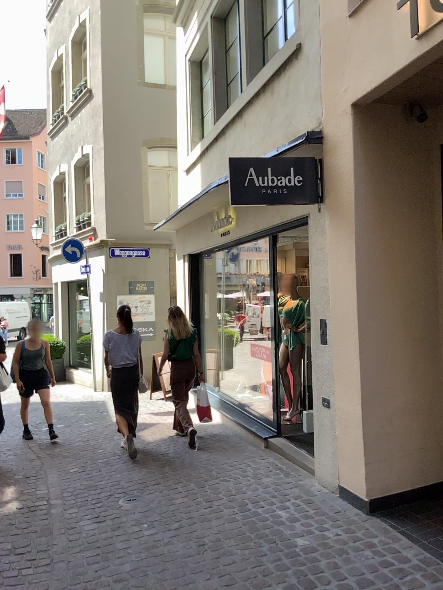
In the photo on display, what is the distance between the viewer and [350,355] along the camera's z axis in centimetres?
364

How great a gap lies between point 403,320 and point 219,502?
6.45ft

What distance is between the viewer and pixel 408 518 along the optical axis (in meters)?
3.24

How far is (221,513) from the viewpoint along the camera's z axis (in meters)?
3.56

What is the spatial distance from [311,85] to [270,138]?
554mm

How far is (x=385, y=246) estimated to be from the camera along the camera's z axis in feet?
11.6

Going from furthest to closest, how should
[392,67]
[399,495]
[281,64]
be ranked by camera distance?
[281,64], [399,495], [392,67]

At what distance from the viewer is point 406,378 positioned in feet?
11.7

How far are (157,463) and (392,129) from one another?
3.70 meters

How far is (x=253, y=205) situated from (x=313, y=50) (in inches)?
54.2

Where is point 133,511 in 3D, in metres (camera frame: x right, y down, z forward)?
(-0.67, 1.65, 3.71)

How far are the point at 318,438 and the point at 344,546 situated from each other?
3.80 ft

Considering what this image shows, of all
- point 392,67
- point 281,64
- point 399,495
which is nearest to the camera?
point 392,67

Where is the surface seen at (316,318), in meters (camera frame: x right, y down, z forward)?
(0.76, 0.20, 3.97)

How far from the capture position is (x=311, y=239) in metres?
3.92

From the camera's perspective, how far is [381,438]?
11.5 ft

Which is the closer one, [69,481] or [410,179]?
[410,179]

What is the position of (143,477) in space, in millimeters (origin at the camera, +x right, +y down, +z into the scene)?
(-727, 1686, 4496)

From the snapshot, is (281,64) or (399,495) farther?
(281,64)

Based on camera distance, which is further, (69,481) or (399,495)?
(69,481)

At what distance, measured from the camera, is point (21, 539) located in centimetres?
334

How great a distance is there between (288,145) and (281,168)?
208mm

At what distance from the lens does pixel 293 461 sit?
4594 mm
